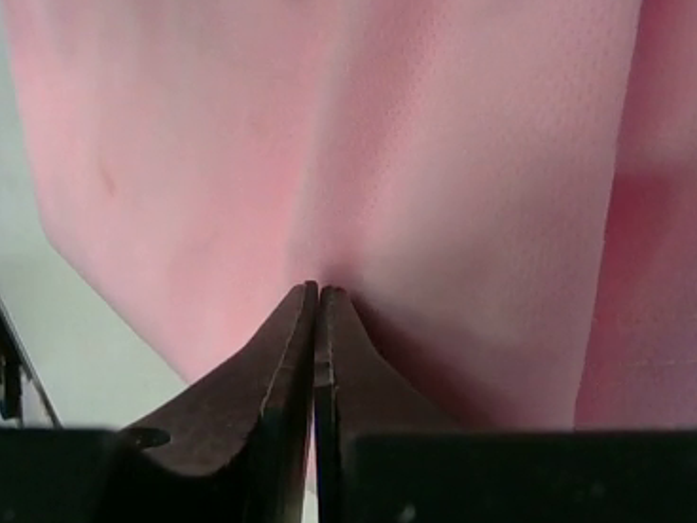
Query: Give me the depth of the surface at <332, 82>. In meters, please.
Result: The surface at <332, 82> sits about 0.143 meters away.
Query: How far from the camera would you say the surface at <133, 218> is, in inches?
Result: Around 9.2 inches.
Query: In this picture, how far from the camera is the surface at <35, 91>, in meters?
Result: It's roughly 0.266 meters from the lens.
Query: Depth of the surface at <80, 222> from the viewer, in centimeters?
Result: The camera is 25.9 centimeters from the surface at <80, 222>.
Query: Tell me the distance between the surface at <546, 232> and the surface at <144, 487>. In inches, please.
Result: ~3.3 inches
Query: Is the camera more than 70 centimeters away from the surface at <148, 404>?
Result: No.
